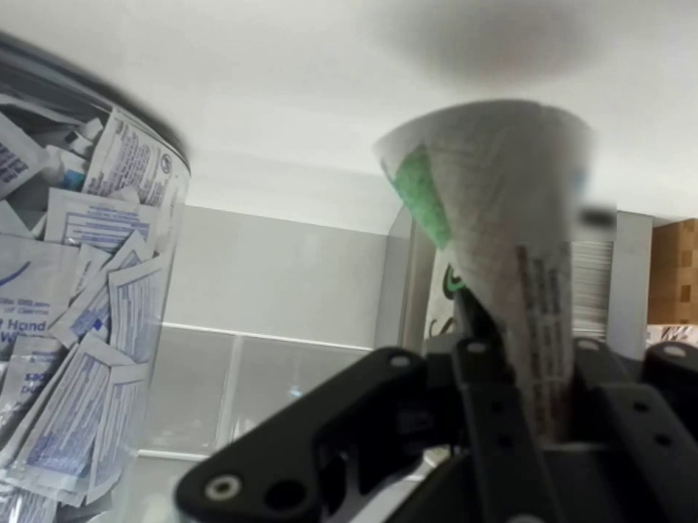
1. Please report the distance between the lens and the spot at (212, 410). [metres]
0.464
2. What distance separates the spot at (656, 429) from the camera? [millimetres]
87
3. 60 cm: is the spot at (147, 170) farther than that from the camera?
No.
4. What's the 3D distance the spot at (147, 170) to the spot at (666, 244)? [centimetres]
28.2
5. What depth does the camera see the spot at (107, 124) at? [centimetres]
23.1
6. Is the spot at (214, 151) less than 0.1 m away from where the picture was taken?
No.
